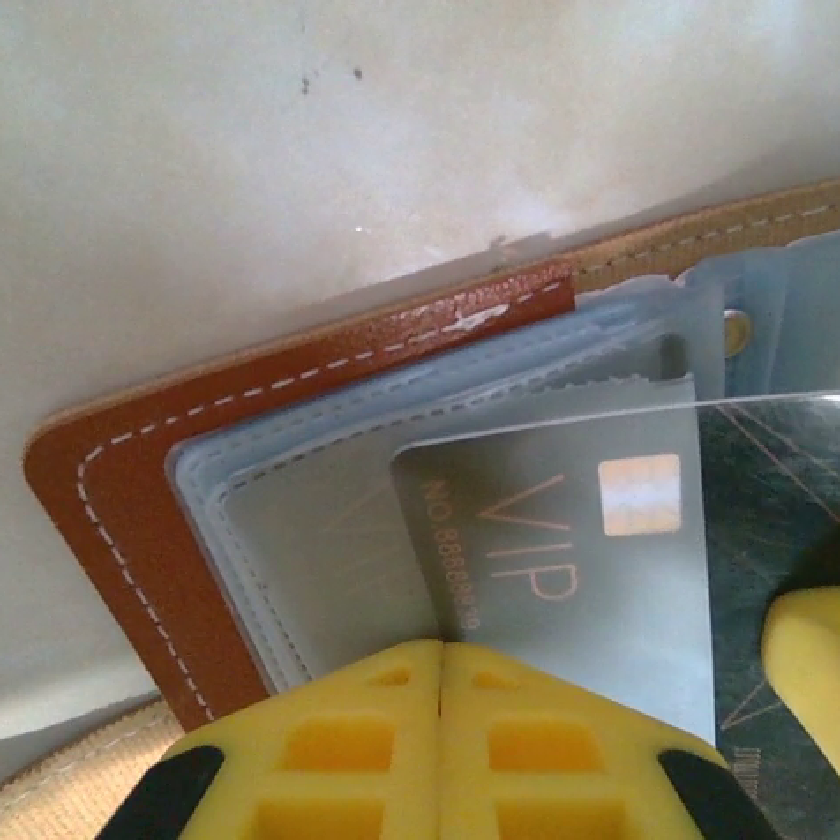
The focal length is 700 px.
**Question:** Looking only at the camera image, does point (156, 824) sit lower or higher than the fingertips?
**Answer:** lower

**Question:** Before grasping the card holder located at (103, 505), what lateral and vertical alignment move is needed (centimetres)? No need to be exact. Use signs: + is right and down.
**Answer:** (-3, -4)

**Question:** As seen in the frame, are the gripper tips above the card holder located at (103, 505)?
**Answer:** no

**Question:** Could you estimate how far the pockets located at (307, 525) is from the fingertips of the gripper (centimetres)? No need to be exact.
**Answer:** 3

